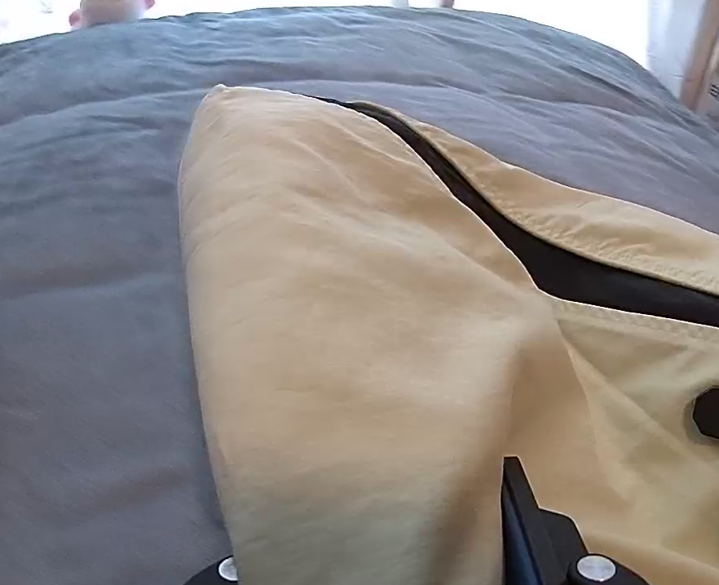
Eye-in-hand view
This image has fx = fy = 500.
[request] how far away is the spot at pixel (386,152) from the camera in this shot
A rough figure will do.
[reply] Approx. 7 inches.
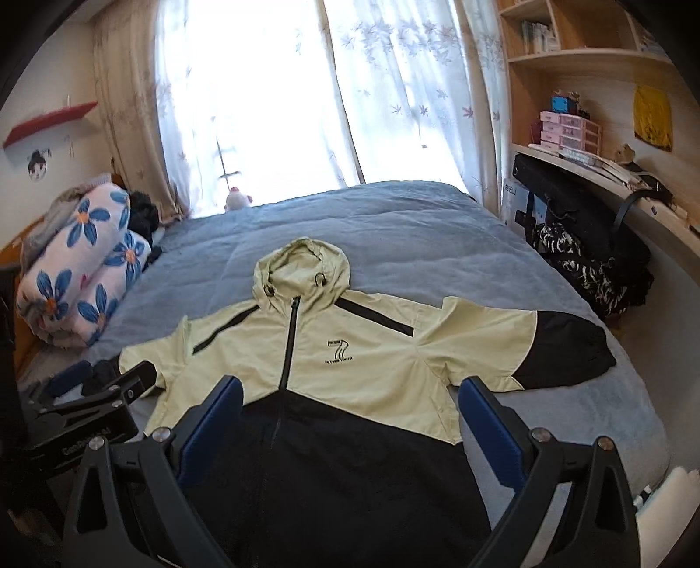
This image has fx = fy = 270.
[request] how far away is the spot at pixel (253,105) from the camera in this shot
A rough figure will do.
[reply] Approx. 42 inches.
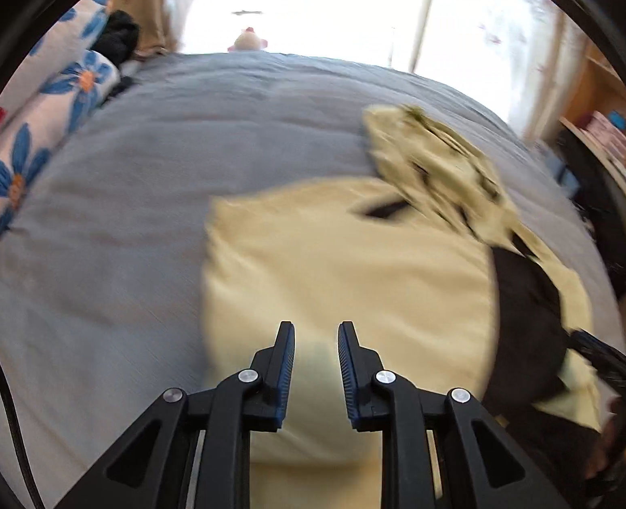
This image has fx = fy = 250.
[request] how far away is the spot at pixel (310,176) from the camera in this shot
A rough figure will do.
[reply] Approx. 11 inches.
